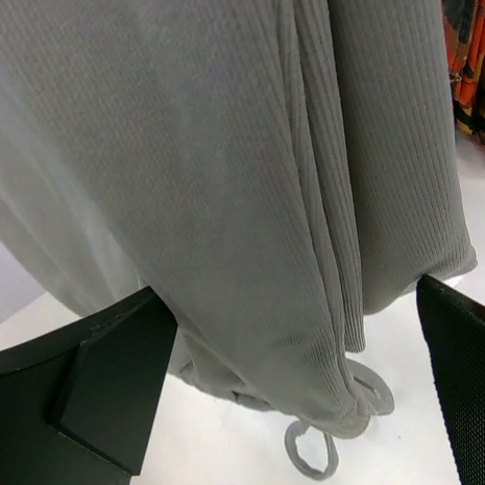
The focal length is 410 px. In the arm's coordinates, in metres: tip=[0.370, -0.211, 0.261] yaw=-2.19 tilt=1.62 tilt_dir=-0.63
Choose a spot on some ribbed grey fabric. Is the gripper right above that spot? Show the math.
Ribbed grey fabric: pixel (266, 193)
Where the gripper would land: (294, 287)
Gap right in the image ≈ 0.010 m, ignoring height (the point only appears left of the landing spot because of the viewpoint)
Gap up in the image ≈ -0.012 m, ignoring height (the point only appears above the landing spot because of the viewpoint)
Image right, in the arm's axes = (cos(yaw), sin(yaw)) = (cos(-2.19), sin(-2.19)) = (-0.580, -0.814)
Image up, in the arm's axes = (-sin(yaw), cos(yaw)) = (0.814, -0.580)
Move = gap right * image right + gap up * image up = 0.010 * (-0.580, -0.814) + (-0.012) * (0.814, -0.580) = (-0.016, -0.001) m
Target = tip + move = (0.370, -0.211) + (-0.016, -0.001) = (0.354, -0.212) m
Length of the move = sqrt((-0.016)^2 + (-0.001)^2) = 0.016 m
Lined up (within 0.02 m)? 0.016 < 0.02, so yes
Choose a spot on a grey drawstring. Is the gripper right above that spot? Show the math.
Grey drawstring: pixel (313, 454)
Where the gripper would land: (294, 287)
Gap right in the image ≈ -0.055 m, ignoring height (the point only appears right of the landing spot because of the viewpoint)
Gap up in the image ≈ 0.007 m, ignoring height (the point only appears below the landing spot because of the viewpoint)
Image right, in the arm's axes = (cos(yaw), sin(yaw)) = (cos(-2.19), sin(-2.19)) = (-0.580, -0.814)
Image up, in the arm's axes = (-sin(yaw), cos(yaw)) = (0.814, -0.580)
Move = gap right * image right + gap up * image up = -0.055 * (-0.580, -0.814) + 0.007 * (0.814, -0.580) = (0.038, 0.041) m
Target = tip + move = (0.370, -0.211) + (0.038, 0.041) = (0.408, -0.170) m
Length of the move = sqrt(0.038^2 + 0.041^2) = 0.056 m
Lined up (within 0.02 m)? 0.056 >= 0.02, so no
